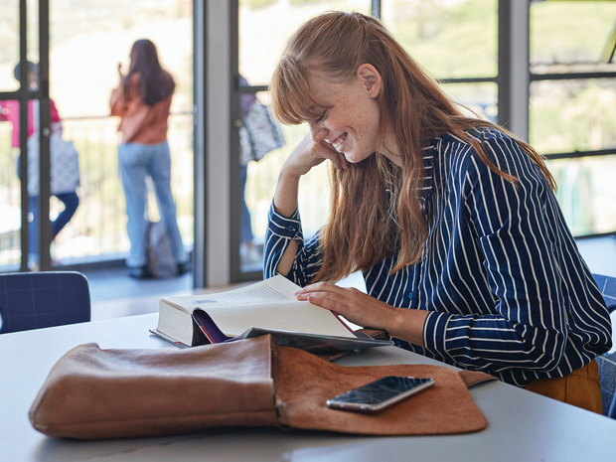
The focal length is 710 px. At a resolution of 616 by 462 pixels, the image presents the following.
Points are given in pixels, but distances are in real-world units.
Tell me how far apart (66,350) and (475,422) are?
71 centimetres

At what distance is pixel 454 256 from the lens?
134 cm

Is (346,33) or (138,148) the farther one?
(138,148)

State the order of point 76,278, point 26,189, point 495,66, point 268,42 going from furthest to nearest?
1. point 495,66
2. point 268,42
3. point 26,189
4. point 76,278

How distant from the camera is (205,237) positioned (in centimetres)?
420

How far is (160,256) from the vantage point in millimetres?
4516

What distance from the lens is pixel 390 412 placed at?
0.91 metres

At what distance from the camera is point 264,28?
436cm

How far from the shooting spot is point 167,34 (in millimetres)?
4488

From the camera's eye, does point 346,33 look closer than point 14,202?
Yes

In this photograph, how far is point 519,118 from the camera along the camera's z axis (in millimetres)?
5191

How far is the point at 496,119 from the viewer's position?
206 inches

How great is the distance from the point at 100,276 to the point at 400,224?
3.50 m

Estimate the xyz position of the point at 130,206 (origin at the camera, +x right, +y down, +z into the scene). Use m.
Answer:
(-1.11, -0.16, 4.45)

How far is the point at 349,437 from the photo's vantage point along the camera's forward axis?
860 mm

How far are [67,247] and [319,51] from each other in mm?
3653

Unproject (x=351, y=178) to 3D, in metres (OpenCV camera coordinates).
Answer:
(0.10, -0.12, 1.64)

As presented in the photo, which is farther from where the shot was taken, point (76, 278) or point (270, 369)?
point (76, 278)

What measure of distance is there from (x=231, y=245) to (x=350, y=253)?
2.76m

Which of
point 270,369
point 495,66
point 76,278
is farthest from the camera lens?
point 495,66

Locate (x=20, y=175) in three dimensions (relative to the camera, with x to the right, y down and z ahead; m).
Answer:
(-1.48, -0.29, 3.65)

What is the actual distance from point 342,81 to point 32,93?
2707 millimetres

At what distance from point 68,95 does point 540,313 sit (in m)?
3.95
